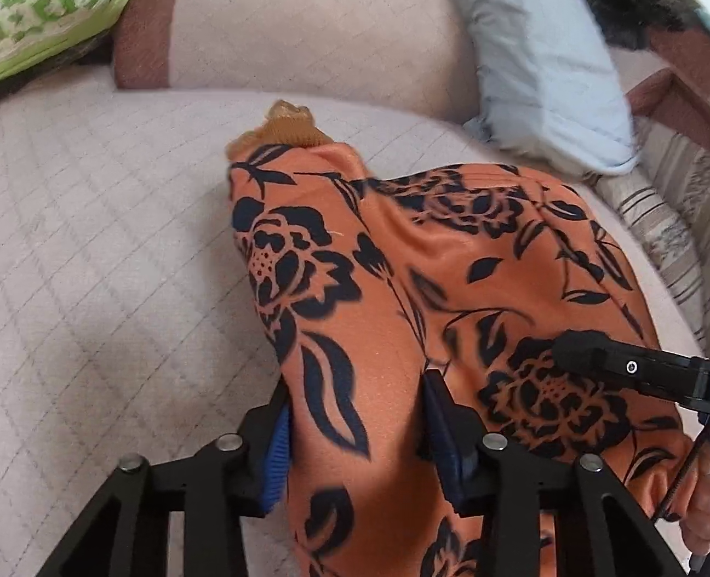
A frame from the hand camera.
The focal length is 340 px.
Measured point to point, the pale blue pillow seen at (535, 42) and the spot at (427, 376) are 404 millimeters apart.
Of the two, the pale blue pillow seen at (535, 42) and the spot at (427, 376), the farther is the pale blue pillow seen at (535, 42).
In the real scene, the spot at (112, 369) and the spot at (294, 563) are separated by 128 millimeters, point to point.
